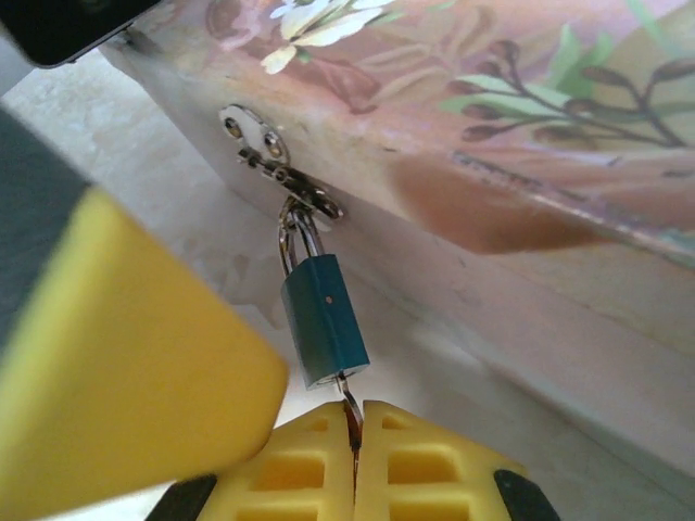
Work out how far the padlock at (324, 319) is from the camera's viewpoint. Tell me briefly. I'd estimate 87 mm.
farther from camera: the key at (348, 398) or pixel (2, 406)? Tell me briefly. the key at (348, 398)
Work out how far the key at (348, 398) is from the padlock at (324, 319). Tell me briefly. roughly 18 mm
How far does pixel (289, 86) lie from the point of view of this shot? Tell me briefly. The depth is 76 mm.
Could you check if pixel (361, 23) is closer to the camera than 36 mm? Reply YES or NO. NO
Okay, pixel (318, 94) versus pixel (593, 430): which one's closer to the camera? Tell me briefly. Pixel (318, 94) sits closer.
Quick one: depth of pixel (291, 242)? Tell me briefly. Roughly 102 mm from the viewpoint.
